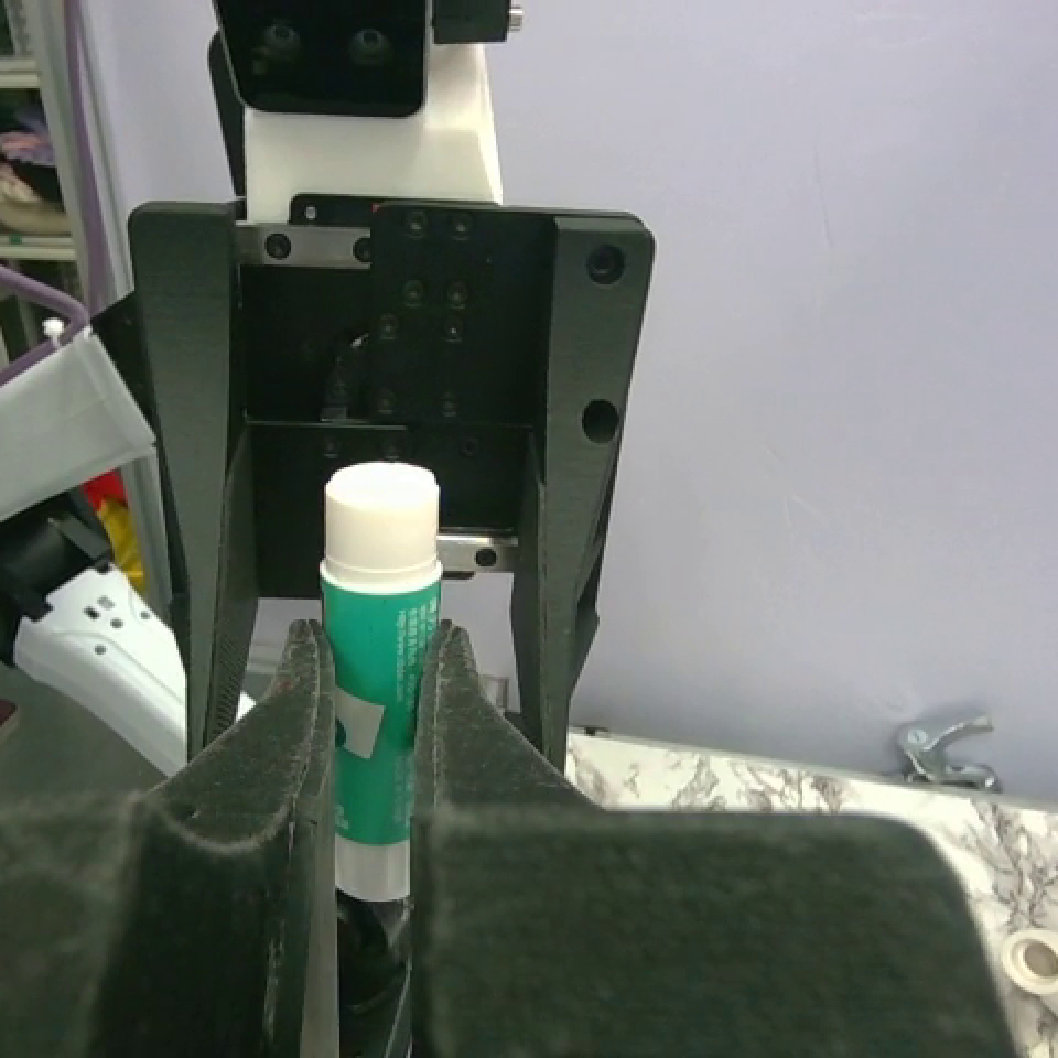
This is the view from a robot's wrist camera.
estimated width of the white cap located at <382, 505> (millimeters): 16
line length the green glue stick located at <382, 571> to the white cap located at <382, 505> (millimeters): 10
